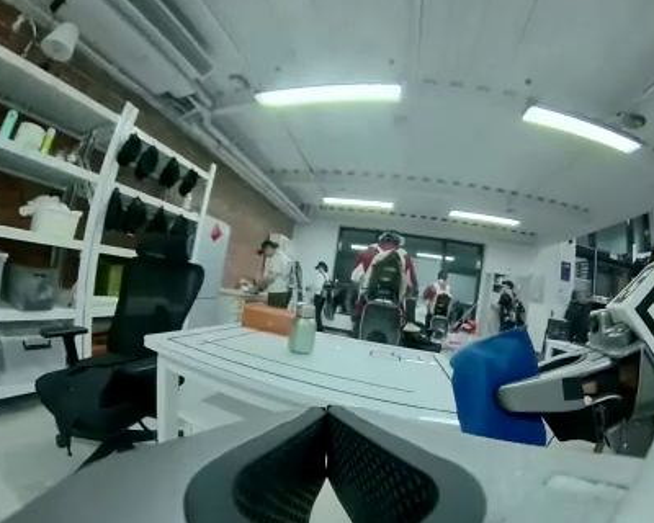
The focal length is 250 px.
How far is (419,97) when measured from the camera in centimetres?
212.1

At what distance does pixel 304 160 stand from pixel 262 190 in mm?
945

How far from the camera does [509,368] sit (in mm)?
194

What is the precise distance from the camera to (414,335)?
2.897m

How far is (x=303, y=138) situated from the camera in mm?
3232

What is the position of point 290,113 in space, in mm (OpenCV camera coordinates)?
(-432, -1765, 2731)

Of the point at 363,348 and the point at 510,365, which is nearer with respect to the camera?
the point at 510,365

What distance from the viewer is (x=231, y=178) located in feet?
11.871

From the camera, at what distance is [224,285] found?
369.5cm

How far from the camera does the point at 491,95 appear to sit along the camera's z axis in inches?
72.03

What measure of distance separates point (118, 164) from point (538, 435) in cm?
213.4

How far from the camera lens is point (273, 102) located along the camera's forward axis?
1.979 meters

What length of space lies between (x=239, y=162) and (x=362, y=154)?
5.654 feet

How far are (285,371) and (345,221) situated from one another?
4.897 meters

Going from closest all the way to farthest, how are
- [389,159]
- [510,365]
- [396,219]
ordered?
1. [510,365]
2. [389,159]
3. [396,219]

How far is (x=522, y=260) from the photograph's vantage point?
14.965 ft

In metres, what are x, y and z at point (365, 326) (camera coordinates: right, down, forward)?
(0.295, 0.493, 1.837)

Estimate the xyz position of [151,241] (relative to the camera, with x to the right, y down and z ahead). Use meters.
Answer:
(-0.904, -0.120, 1.129)

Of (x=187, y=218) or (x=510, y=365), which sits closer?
(x=510, y=365)

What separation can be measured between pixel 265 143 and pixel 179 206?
6.194 ft

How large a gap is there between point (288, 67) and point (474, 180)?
9.831 feet

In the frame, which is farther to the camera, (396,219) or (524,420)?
(396,219)

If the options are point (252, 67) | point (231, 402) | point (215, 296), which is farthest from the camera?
point (215, 296)
